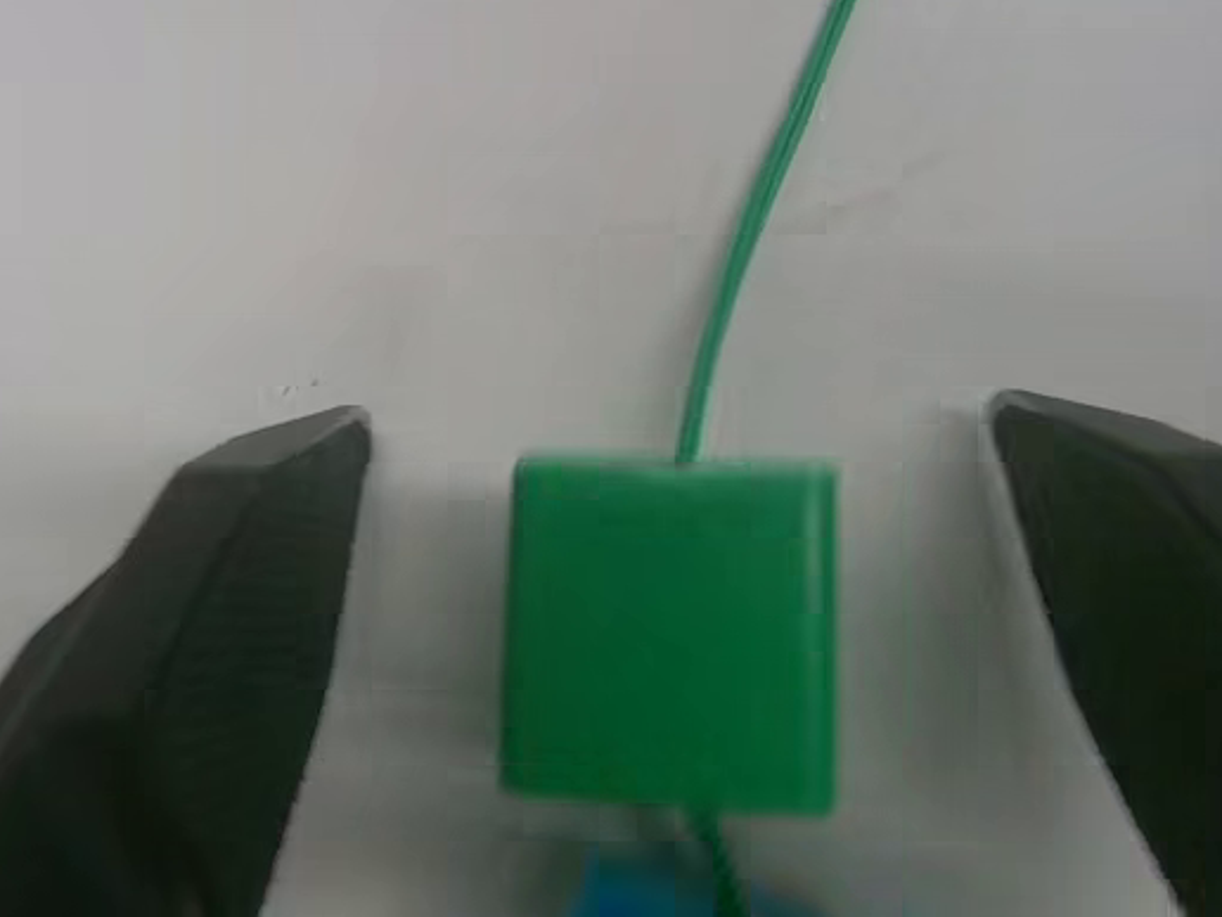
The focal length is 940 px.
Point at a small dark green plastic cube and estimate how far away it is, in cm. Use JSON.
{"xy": [671, 629], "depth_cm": 7.6}
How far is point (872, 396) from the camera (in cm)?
11.2
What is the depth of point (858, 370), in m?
0.11
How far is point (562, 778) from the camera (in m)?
0.08
